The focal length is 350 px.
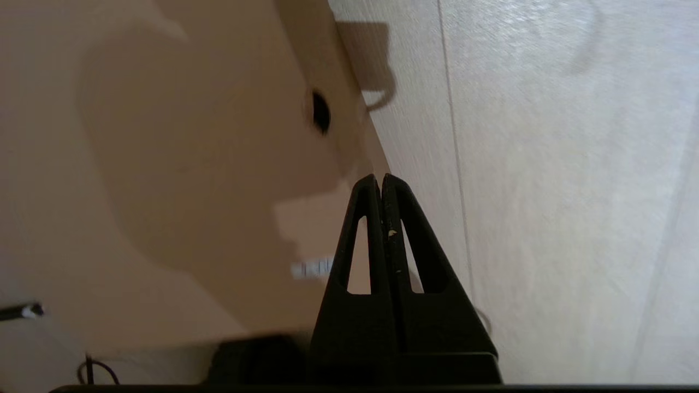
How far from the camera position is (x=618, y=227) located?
382 millimetres

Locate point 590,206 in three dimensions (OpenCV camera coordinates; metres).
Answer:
(0.255, 0.010, 0.372)

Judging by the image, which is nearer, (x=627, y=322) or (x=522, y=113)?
(x=522, y=113)

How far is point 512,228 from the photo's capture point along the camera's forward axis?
405 mm

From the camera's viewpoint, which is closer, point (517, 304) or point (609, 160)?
point (609, 160)

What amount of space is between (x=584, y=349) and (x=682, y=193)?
279 mm

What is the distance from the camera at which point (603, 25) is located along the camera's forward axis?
277mm

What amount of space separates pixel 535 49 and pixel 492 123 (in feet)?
0.23

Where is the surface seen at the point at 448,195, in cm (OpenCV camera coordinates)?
(10.8, -0.2, 39.1)

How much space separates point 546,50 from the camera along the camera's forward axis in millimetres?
293

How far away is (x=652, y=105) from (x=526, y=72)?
0.12m

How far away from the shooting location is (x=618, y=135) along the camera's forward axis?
324mm

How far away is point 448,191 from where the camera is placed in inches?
15.28

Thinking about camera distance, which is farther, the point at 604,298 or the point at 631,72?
the point at 604,298

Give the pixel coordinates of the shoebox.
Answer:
(164, 164)

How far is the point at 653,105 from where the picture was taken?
0.30 meters

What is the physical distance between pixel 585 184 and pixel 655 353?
1.073 ft

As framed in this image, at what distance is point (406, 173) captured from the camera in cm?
38.3
